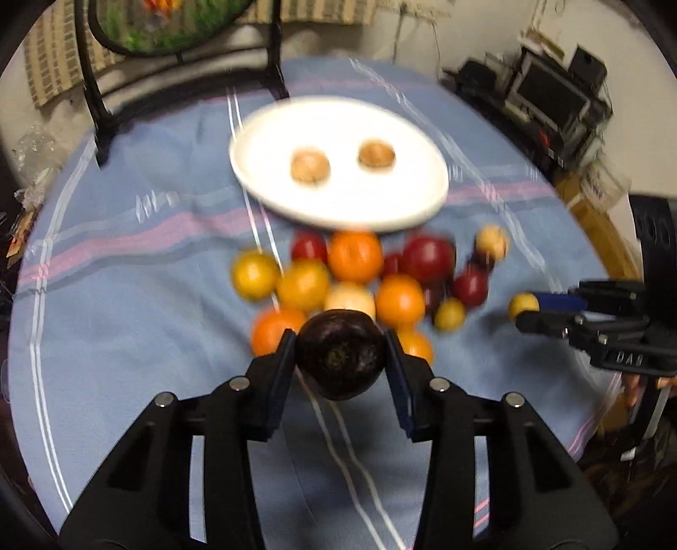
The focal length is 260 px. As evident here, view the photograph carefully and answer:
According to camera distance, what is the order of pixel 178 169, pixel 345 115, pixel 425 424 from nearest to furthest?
1. pixel 425 424
2. pixel 178 169
3. pixel 345 115

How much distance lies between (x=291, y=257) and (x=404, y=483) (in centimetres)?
20.1

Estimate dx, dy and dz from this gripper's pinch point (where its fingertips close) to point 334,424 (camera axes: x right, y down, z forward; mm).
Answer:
(-2, 74, 27)

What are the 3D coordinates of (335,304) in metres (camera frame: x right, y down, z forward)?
(-0.002, 0.025, 0.180)

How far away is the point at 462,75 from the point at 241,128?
121.7cm

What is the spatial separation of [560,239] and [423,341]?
332 mm

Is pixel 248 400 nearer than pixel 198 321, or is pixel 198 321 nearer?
pixel 248 400

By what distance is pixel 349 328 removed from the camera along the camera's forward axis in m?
0.108

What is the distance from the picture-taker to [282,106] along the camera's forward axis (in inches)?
12.04

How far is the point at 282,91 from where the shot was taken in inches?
14.32

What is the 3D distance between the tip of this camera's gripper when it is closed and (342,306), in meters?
0.048

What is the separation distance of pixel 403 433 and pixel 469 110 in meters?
0.633

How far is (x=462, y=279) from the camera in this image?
0.671 ft

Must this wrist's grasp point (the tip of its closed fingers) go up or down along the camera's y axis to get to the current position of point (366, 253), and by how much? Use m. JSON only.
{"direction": "up", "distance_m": 0.046}

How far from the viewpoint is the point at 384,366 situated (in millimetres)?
112

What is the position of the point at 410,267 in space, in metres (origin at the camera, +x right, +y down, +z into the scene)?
(0.052, 0.000, 0.181)

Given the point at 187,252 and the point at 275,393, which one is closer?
the point at 275,393

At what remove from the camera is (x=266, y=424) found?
0.208ft

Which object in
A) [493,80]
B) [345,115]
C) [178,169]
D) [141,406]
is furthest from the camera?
[493,80]

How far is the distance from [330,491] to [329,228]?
220mm

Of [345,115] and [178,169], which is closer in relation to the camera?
[178,169]

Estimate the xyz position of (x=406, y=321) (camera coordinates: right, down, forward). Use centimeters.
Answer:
(4.9, 3.8, 17.7)

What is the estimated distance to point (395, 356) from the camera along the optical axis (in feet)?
0.313

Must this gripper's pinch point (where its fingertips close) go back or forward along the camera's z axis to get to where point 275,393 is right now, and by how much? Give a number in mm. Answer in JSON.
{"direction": "back", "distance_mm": 54}

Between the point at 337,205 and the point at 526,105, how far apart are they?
1.522 meters

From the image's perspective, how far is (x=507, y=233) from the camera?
28.0cm

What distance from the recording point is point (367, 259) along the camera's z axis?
19.5 centimetres
